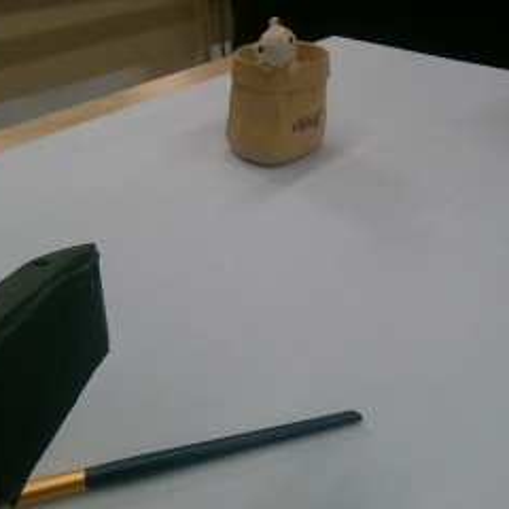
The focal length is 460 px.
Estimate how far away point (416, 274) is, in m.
0.273
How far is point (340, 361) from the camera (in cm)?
22.3
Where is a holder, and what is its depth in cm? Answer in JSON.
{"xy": [278, 102], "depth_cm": 34.0}
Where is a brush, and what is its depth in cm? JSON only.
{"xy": [198, 454], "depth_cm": 18.1}
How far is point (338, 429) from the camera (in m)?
0.195
